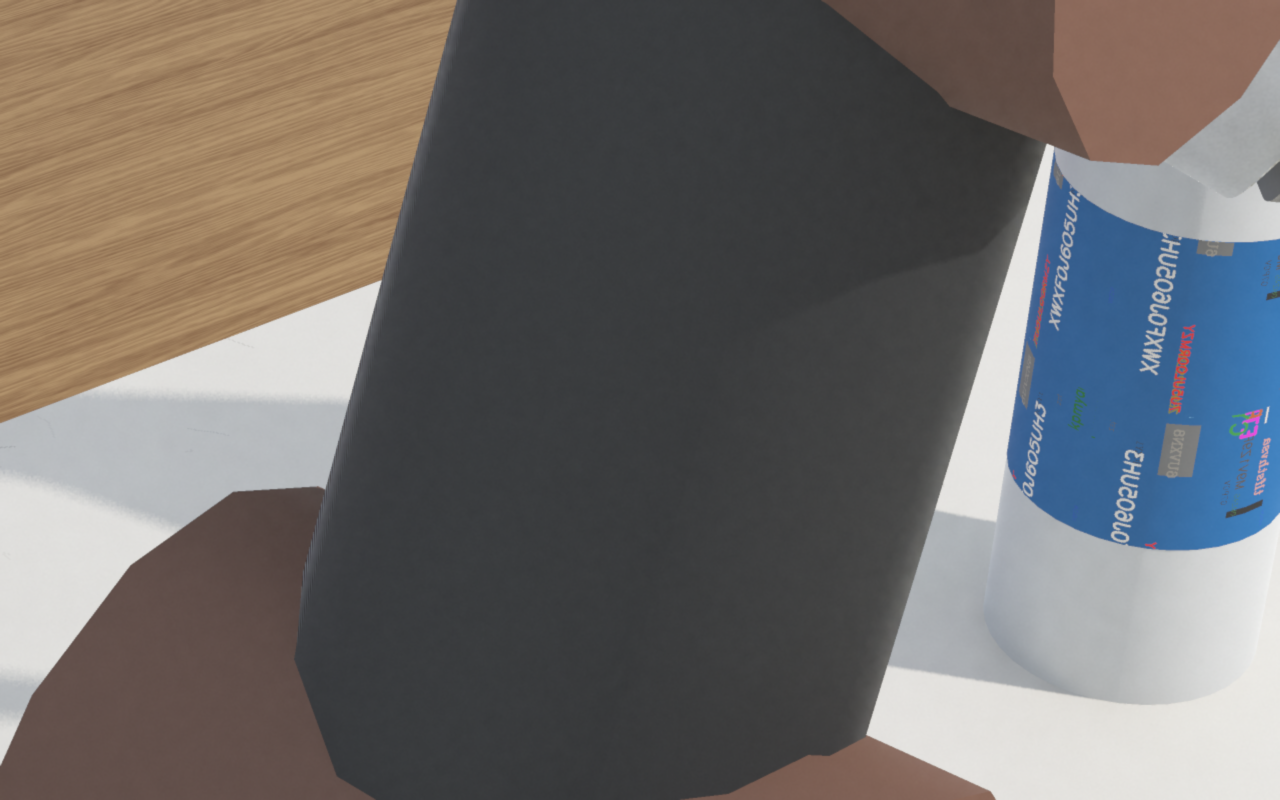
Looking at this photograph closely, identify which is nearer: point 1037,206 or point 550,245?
point 550,245

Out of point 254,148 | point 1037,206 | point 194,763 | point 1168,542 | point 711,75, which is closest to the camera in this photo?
point 711,75

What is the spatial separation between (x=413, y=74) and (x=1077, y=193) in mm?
1818

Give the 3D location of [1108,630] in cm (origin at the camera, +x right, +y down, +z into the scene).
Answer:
(9.9, 4.9, 102.1)

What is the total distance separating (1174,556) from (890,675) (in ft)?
0.220

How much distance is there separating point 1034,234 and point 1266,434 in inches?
7.89

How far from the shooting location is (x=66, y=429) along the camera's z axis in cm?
108.2

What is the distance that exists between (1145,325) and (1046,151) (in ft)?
0.828

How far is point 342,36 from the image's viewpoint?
2809 millimetres

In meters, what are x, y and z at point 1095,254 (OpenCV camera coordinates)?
(0.092, -0.029, 0.981)

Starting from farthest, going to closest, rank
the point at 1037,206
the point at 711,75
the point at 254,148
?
1. the point at 254,148
2. the point at 1037,206
3. the point at 711,75

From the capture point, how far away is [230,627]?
61.6cm

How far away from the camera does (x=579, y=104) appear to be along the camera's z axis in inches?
22.56

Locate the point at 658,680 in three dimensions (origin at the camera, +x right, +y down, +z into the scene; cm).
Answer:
(0.2, 3.4, 58.6)

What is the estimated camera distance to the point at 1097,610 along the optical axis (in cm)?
101.9

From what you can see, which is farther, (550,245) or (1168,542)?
(1168,542)

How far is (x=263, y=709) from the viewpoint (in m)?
0.608

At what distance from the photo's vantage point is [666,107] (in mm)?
568

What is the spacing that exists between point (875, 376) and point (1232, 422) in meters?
0.422

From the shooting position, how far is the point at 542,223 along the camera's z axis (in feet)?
1.894

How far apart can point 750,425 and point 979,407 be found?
1.804 ft

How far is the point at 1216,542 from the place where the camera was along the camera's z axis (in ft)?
3.316

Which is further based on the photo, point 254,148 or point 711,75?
point 254,148
